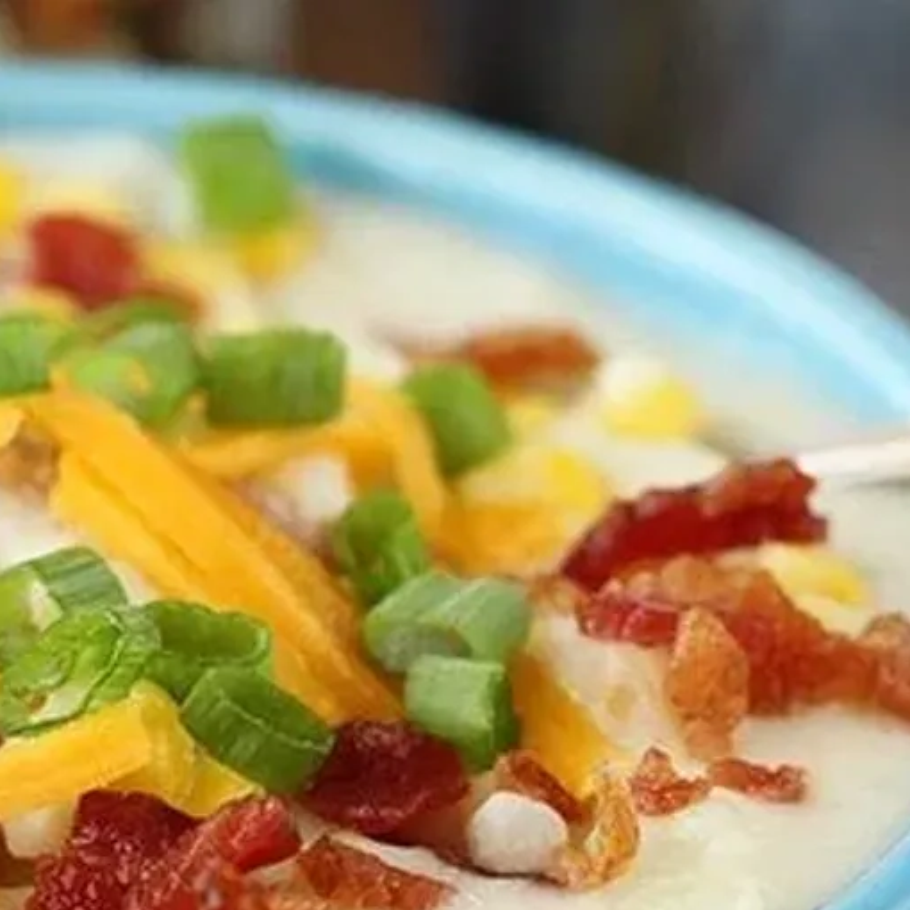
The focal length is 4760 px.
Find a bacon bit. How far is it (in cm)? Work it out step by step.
Location: (700, 521)
Edges: (561, 562), (814, 489)
Size in the image = √((814 − 561)² + (562 − 489)²) = 263 px
True size ≈ 1.6 cm
Distance = focal length × true size ÷ size in the image = 4760 × 1.6 ÷ 263 = 29.0 cm
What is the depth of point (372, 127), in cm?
34.6
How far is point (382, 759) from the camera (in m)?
0.272
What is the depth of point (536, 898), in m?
0.264
